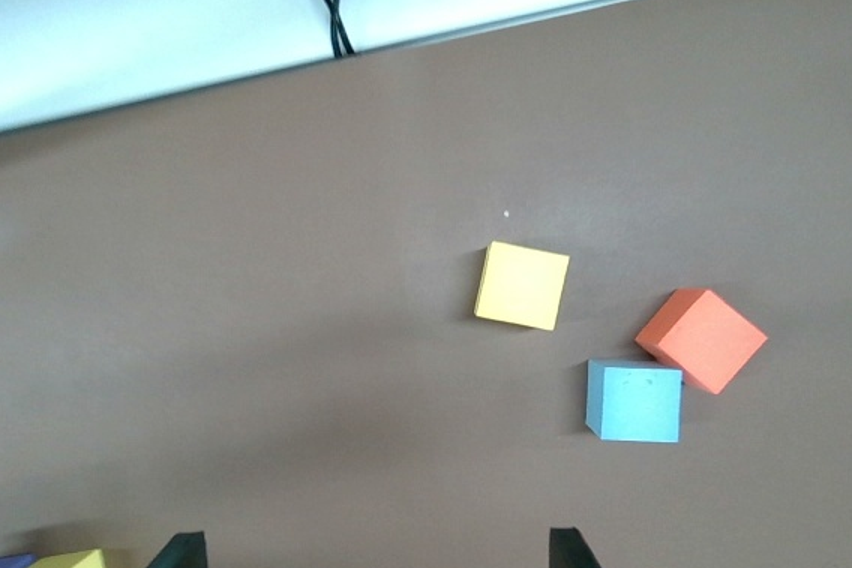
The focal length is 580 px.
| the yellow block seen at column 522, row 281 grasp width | 6.3 centimeters |
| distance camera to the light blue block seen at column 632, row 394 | 46.2 centimeters |
